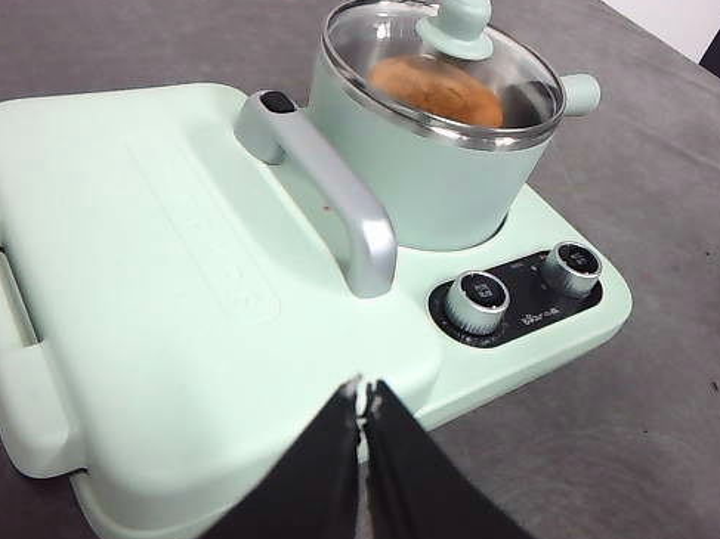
The distance of the small steamer at <429, 154> from the griddle plate at <161, 272> is about 0.156 m.
Along the camera's viewing axis, the small steamer at <429, 154> is 0.369 m out.
Relative to the camera, the lid at <441, 64> sits at a depth of 0.415 m.
The z-distance from the camera to pixel <243, 149> is 0.395 m.
The distance between the lens and the griddle plate at <161, 272> is 0.313 m.
Between pixel <357, 384> and pixel <9, 501>, the one that lies farther from the camera is pixel <9, 501>.
The camera sees pixel <240, 247> at a depth of 0.337 m.
The depth of pixel <116, 239> is 0.320 m.
